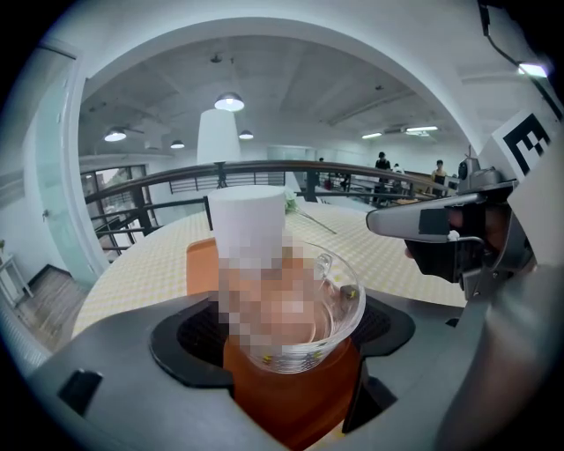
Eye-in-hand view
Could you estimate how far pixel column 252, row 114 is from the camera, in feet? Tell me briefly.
12.6 feet.
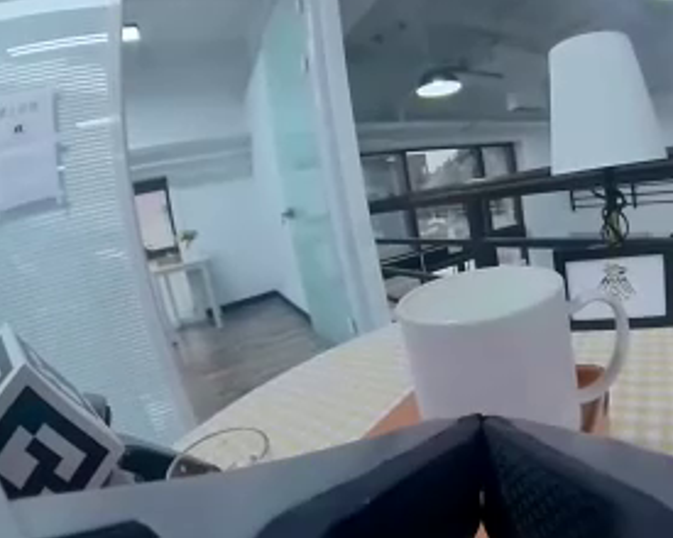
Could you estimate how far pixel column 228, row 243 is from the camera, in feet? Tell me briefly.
15.1 feet.
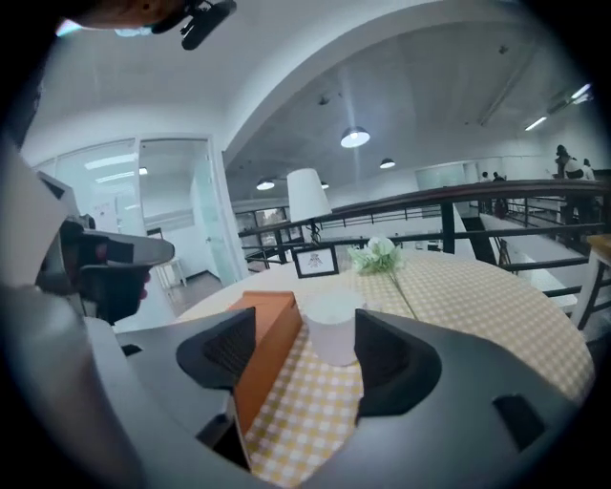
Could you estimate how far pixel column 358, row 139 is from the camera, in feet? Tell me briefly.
6.7 feet.
